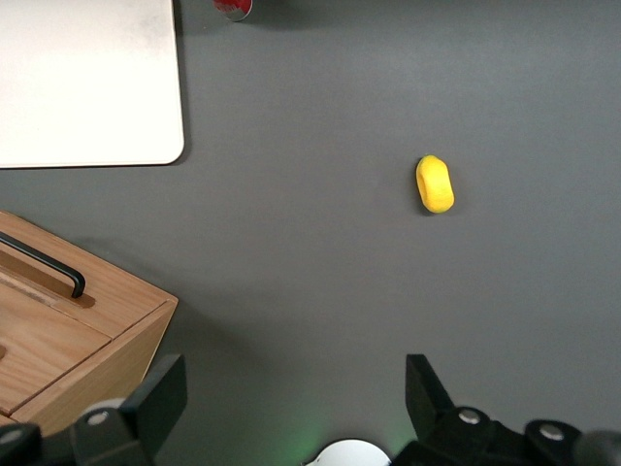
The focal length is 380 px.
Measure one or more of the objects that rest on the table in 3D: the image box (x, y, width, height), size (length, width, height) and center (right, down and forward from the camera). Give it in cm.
- yellow toy: [416, 154, 38, 60], [8.1, 4.1, 5.4], [17.8, -7.1, 54.5] cm

